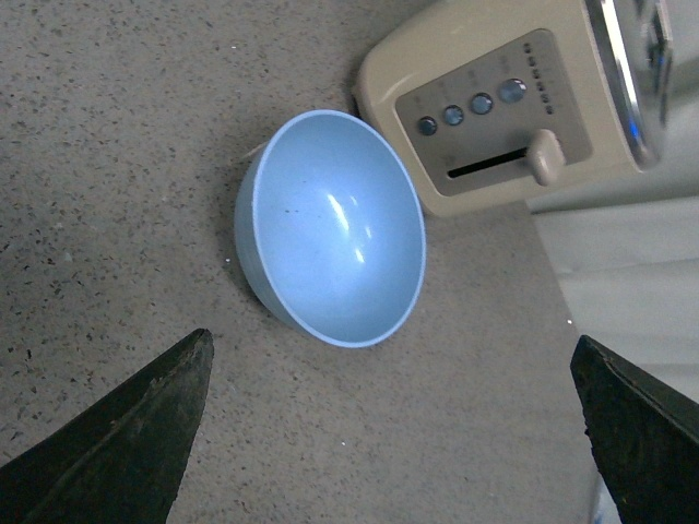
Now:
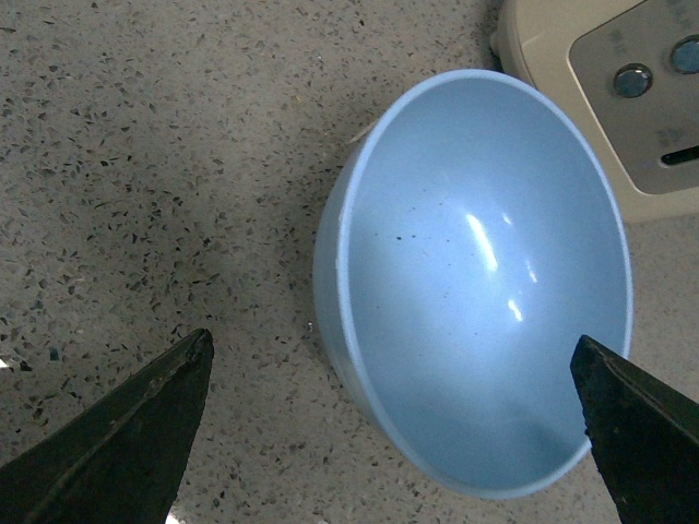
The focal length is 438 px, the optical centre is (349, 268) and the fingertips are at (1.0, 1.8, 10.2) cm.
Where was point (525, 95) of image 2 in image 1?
[360, 130]
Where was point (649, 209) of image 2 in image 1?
[446, 206]
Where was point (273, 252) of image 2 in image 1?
[205, 211]
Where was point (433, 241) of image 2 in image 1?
[309, 215]
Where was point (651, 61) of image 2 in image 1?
[435, 116]
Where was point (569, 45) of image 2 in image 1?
[394, 100]
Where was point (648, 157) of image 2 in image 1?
[440, 172]
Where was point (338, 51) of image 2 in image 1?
[250, 88]
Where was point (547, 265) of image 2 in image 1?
[378, 231]
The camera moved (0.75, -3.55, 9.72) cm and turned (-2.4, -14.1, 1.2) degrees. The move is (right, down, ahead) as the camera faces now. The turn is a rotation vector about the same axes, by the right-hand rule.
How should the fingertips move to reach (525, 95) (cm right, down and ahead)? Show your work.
Match in image 1: (360, 130)
Lens distortion: small
Without the rotation = (360, 130) rotated by (2.4, 14.1, -1.2) degrees = (468, 103)
Shift in x = 468 - 525 = -57 px
Pixels from centre = 468 - 349 = 119 px
Depth = (focal length * move right - pixels from centre * move ahead) / shift = (438 * 0.75 - 119 * 9.72) / (-57) = (328.5 - 1156.68) / (-57) = -828.18 / (-57) = 14.5 cm
Right of the camera = (x - centre x) * depth / focal length = (525 - 349) * 14.5 / 438 = 5.8 cm
Down from the camera = (y - centre y) * depth / focal length = (95 - 268) * 14.5 / 438 = -5.7 cm
Offset = (right, down, depth) - fingertips = (5.8, -5.7, 14.5) - (1.0, 1.8, 10.2) = (4.8, -7.5, 4.3) cm
Between the fingers? no
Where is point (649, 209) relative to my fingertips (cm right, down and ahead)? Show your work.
Match in image 1: (446, 206)
Lens distortion: small
Without the rotation = (446, 206) rotated by (2.4, 14.1, -1.2) degrees = (568, 177)
Shift in x = 568 - 649 = -81 px
Pixels from centre = 568 - 349 = 219 px
Depth = (focal length * move right - pixels from centre * move ahead) / shift = (438 * 0.75 - 219 * 9.72) / (-81) = (328.5 - 2128.68) / (-81) = -1800.18 / (-81) = 22.2 cm
Right of the camera: about 15.4 cm
Down from the camera: about -3.1 cm
Offset = (right, down, depth) - fingertips = (15.4, -3.1, 22.2) - (1.0, 1.8, 10.2) = (14.4, -4.9, 12.0) cm
Between the fingers? no
